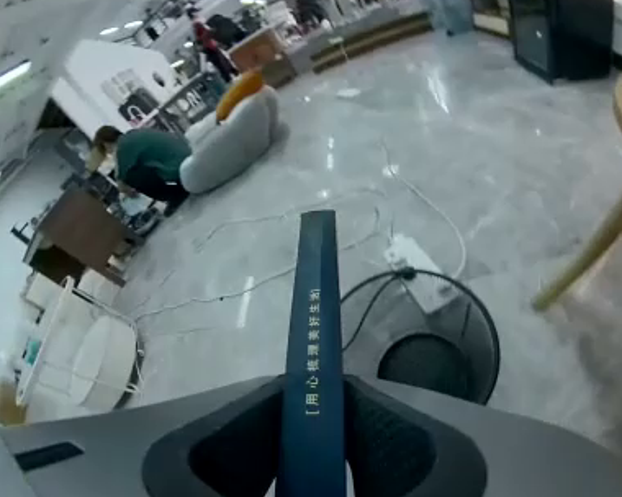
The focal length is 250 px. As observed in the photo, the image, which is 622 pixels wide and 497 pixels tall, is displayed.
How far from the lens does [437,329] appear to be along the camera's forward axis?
0.496 metres

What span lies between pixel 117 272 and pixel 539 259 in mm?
2577

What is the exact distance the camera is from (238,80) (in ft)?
4.260

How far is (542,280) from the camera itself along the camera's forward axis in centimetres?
42.7

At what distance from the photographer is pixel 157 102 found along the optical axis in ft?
12.221

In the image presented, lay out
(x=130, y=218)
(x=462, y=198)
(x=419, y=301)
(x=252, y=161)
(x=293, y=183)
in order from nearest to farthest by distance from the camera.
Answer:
1. (x=419, y=301)
2. (x=462, y=198)
3. (x=293, y=183)
4. (x=252, y=161)
5. (x=130, y=218)

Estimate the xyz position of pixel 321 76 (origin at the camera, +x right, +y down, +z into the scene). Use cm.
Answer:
(10.2, -189.4, 239.7)

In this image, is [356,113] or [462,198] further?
[356,113]

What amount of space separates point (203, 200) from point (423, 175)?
4.785ft

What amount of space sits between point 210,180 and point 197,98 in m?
2.812

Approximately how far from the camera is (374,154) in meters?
1.017

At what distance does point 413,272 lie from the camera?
56.8cm

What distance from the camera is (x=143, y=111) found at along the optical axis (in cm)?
349.4

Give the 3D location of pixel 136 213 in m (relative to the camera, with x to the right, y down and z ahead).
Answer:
(-1.660, -0.342, 2.083)

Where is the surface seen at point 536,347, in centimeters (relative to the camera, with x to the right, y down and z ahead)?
(45.2, 19.8, 36.5)

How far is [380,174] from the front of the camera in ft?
3.001

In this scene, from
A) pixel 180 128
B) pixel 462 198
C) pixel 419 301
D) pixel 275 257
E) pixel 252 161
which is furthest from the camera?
pixel 180 128

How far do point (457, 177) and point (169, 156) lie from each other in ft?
5.854

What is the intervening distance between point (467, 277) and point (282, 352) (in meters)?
0.528

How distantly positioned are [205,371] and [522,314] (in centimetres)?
92.5

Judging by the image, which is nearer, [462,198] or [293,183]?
[462,198]

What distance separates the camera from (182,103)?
3422mm

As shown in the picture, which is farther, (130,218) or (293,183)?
(130,218)
